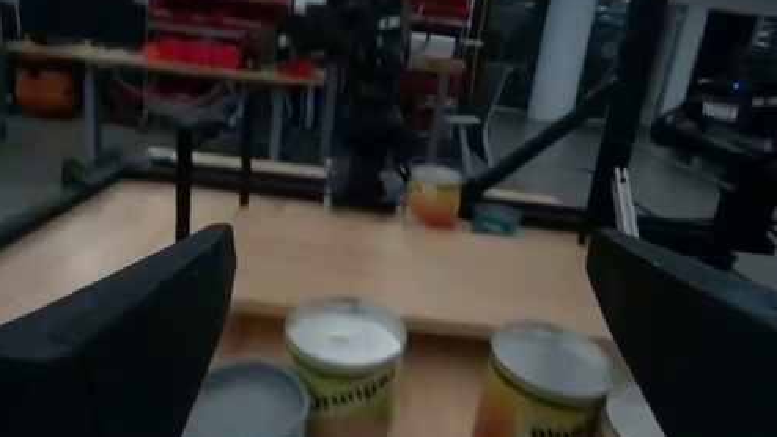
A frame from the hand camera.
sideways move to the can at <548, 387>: 0.075 m right
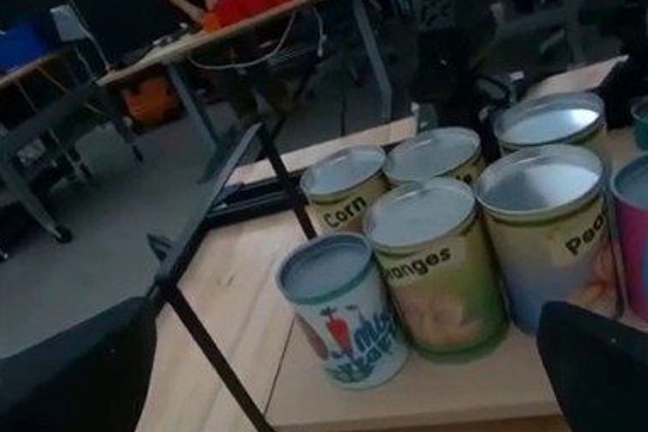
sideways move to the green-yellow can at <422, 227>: 0.052 m right
